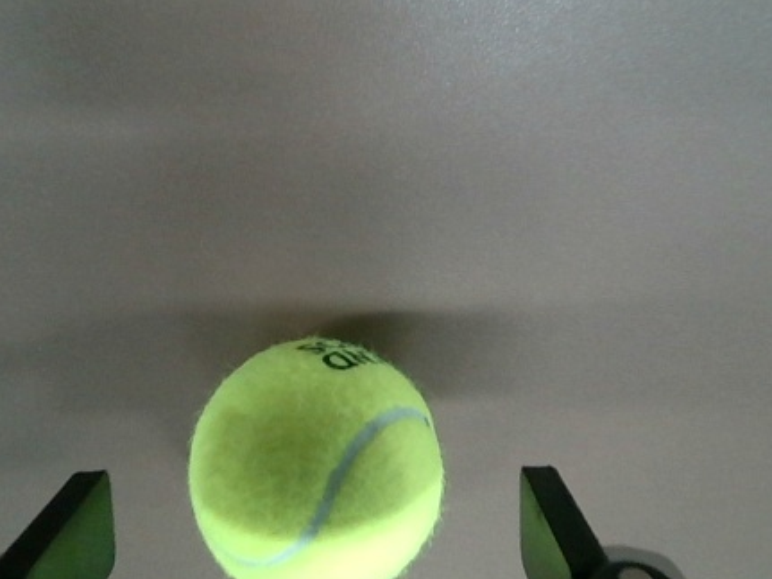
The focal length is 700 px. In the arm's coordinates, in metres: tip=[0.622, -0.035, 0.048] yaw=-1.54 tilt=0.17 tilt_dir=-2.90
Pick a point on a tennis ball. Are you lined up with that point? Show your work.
Tennis ball: at (316, 481)
Going straight down, the gripper lands at: (317, 477)
Error right in the picture ≈ 0.000 m
Error up in the picture ≈ -0.001 m
Picture right, in the arm's axes = (cos(yaw), sin(yaw)) = (cos(-1.54), sin(-1.54)) = (0.031, -1.000)
Picture up, in the arm's axes = (-sin(yaw), cos(yaw)) = (1.000, 0.031)
Move = error right · picture right + error up · picture up = 0.000 · (0.031, -1.000) + (-0.001) · (1.000, 0.031) = (-0.001, 0.000) m
Goal = tip + move = (0.622, -0.035) + (-0.001, 0.000) = (0.621, -0.035) m
Distance to move = √((-0.001)² + 0.000²) = 0.001 m
Lined up (within 0.02 m)? 0.001 < 0.02, so yes
